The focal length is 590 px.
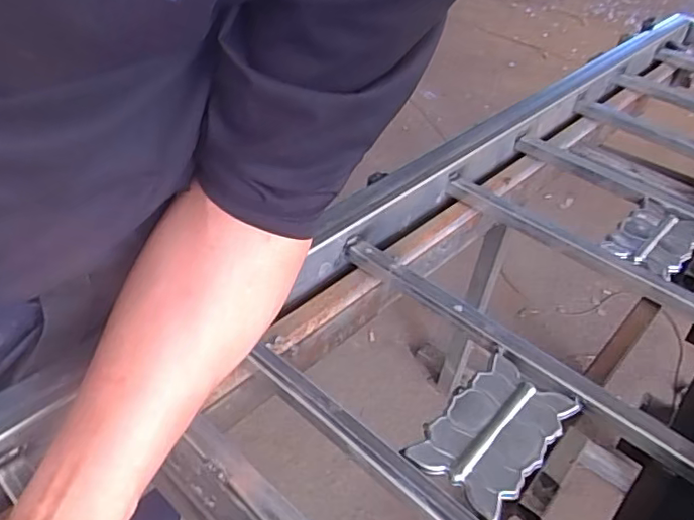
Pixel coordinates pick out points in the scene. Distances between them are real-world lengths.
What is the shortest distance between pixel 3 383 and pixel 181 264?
0.211 meters

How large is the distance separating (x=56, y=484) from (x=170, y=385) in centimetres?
7.8

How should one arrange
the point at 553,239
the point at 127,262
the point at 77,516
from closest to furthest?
the point at 77,516
the point at 127,262
the point at 553,239

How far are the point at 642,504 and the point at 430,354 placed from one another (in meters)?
1.213

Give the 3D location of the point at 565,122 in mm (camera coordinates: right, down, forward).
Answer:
(342, -216, 917)

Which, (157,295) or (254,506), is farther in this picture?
(254,506)

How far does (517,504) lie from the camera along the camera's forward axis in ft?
1.376

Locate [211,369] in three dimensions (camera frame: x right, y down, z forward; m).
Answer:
(-0.082, 0.067, 0.362)

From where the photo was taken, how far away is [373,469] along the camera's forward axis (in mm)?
419

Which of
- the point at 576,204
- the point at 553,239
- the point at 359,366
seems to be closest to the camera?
the point at 553,239

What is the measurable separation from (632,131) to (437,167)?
48.0cm

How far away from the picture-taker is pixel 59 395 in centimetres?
41.6

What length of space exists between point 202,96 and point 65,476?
0.730 feet

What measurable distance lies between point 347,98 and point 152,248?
16.6 cm

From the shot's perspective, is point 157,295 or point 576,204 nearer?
point 157,295

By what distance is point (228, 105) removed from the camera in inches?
12.56

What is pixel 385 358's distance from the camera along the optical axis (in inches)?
65.61

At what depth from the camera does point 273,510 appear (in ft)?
1.275

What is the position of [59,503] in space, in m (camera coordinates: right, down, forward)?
(-0.155, 0.131, 0.322)

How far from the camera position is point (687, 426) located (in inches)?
20.99

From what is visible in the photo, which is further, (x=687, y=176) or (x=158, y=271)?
(x=687, y=176)

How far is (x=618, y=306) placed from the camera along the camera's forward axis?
1.815 m

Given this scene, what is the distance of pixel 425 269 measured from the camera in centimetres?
69.8
